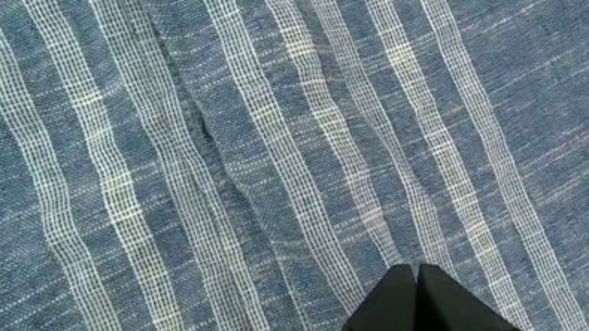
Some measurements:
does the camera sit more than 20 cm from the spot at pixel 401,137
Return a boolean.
False
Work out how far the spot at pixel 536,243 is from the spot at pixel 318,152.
About 7.4 cm
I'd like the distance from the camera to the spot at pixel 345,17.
About 14.8 cm
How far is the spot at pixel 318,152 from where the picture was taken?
About 12.8 cm
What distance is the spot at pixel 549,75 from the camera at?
About 14.9 cm
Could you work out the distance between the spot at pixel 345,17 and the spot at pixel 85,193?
About 8.7 cm
